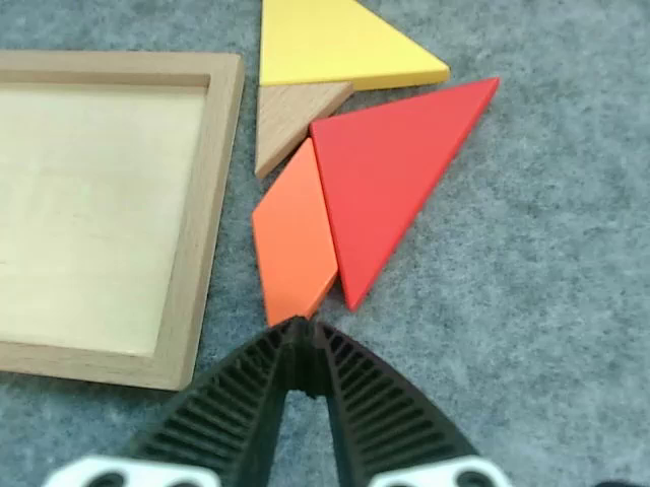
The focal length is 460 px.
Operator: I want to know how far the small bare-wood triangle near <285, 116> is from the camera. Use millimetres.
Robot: Depth: 162 millimetres.
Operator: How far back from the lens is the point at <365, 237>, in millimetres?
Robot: 144 millimetres, roughly.
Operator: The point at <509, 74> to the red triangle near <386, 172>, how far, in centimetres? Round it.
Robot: Roughly 6 centimetres in a straight line.
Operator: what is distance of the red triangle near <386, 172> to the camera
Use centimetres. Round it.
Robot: Somewhere near 15 centimetres.
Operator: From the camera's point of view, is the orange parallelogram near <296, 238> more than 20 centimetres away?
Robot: Nope
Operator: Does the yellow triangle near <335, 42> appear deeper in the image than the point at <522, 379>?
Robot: Yep
